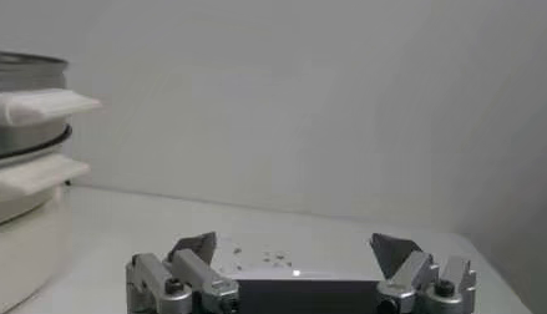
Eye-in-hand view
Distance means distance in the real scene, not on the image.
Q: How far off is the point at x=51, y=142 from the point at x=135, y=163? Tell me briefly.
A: That's roughly 31.4 centimeters.
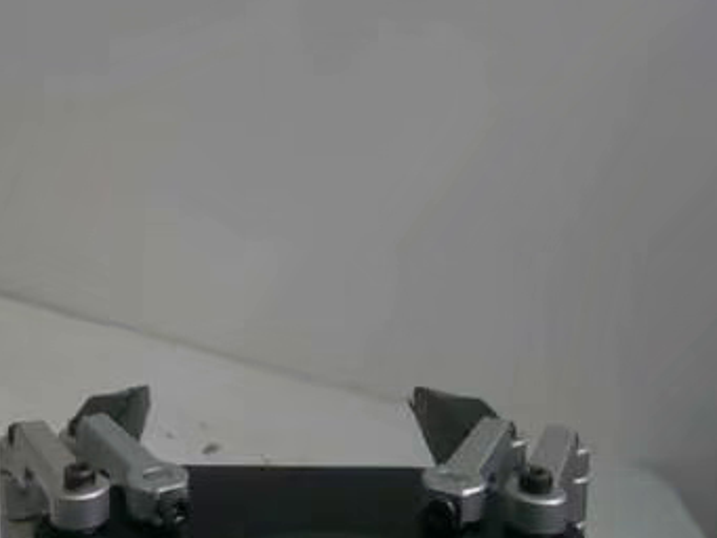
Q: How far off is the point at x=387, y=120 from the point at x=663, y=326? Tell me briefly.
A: That's roughly 26.9 centimeters.
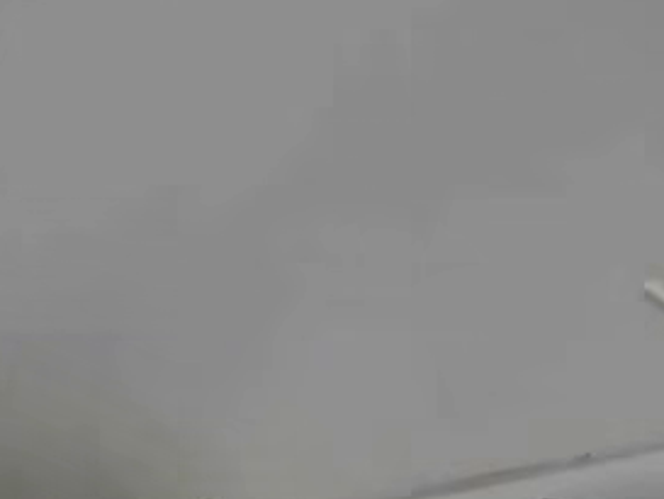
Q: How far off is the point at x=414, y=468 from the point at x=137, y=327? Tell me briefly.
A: That's roughly 26.9 centimeters.
